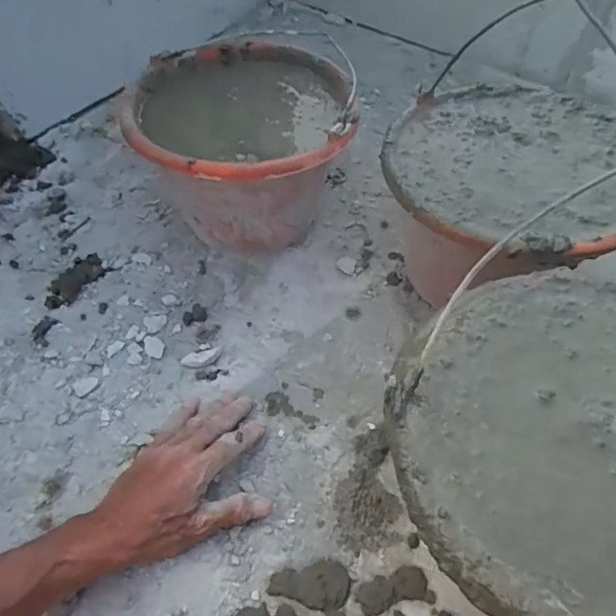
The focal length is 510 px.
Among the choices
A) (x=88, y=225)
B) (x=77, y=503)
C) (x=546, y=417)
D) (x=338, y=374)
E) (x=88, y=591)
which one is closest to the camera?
(x=546, y=417)

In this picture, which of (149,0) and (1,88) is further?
(149,0)

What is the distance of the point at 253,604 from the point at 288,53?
572 mm

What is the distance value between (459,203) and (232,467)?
30.7 cm

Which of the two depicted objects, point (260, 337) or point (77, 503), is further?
point (260, 337)

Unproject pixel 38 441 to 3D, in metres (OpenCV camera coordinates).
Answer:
(-0.248, 0.123, 0.466)

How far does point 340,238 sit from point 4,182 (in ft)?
1.53

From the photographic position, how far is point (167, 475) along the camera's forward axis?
1.312 feet

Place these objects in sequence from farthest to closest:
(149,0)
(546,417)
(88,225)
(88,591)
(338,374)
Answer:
(149,0) > (88,225) > (338,374) > (88,591) > (546,417)

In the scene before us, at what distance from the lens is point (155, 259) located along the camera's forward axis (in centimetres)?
61.4

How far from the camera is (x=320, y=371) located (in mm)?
518

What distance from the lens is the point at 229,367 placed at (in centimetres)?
51.7

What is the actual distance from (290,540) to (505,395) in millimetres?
217

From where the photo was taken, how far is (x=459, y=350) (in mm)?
337

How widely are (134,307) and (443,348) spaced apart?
366 millimetres

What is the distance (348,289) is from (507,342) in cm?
26.6

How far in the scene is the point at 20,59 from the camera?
0.68 metres

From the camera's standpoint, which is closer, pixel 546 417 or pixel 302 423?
pixel 546 417

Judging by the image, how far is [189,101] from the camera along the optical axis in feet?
1.86

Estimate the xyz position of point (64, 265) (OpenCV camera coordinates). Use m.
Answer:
(-0.291, -0.051, 0.606)

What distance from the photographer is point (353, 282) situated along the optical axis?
1.948ft

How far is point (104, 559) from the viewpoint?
1.190 feet

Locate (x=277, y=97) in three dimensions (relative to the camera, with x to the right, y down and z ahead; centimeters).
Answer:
(-3.5, -24.1, 57.8)
